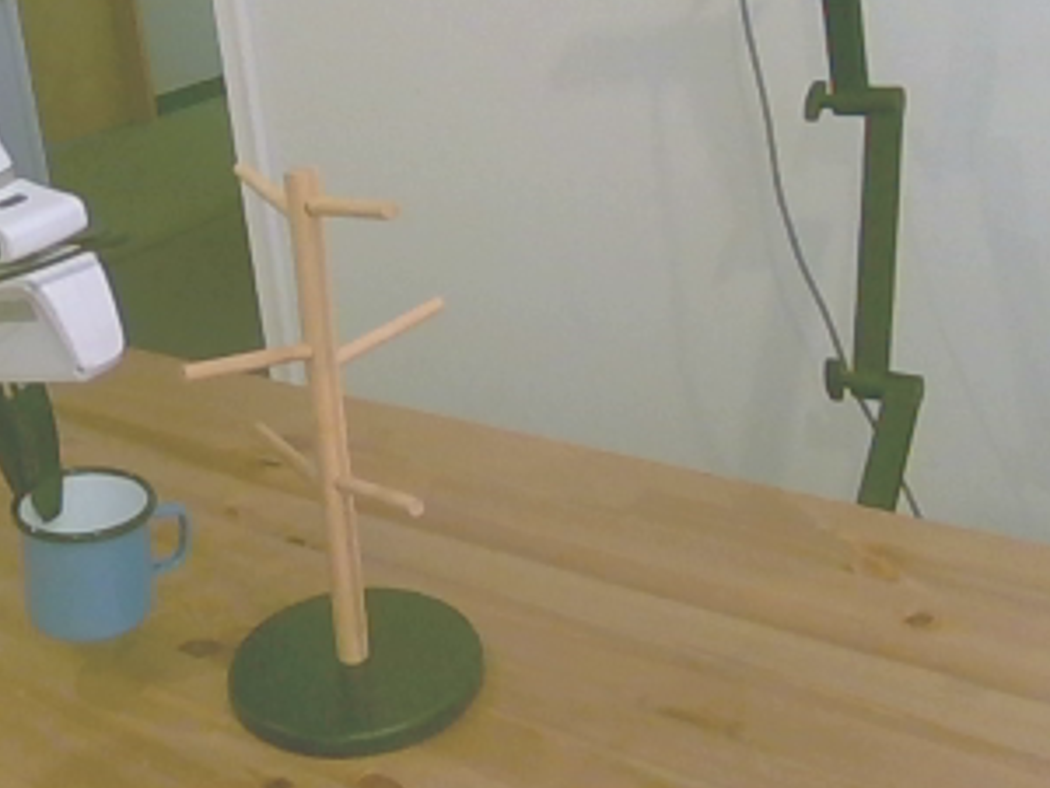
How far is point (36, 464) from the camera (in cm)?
86.3
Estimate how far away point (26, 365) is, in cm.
82.3
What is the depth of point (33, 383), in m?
0.852
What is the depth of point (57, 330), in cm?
79.5
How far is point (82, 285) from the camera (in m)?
0.799
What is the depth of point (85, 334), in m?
0.794
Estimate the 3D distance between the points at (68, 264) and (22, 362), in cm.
7.2
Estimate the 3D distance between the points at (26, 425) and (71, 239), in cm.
12.8
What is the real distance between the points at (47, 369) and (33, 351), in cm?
1.4
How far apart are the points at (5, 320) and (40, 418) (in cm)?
7.8
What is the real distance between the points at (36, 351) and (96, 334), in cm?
4.2
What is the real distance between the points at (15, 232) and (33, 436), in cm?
15.1
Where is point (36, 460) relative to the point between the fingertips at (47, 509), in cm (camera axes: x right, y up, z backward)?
-0.2, 3.6, 2.2
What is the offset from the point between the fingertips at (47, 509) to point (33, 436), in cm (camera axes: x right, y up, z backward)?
-0.4, 5.2, 2.6
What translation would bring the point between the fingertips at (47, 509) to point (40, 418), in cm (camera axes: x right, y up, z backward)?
0.0, 6.2, 2.2
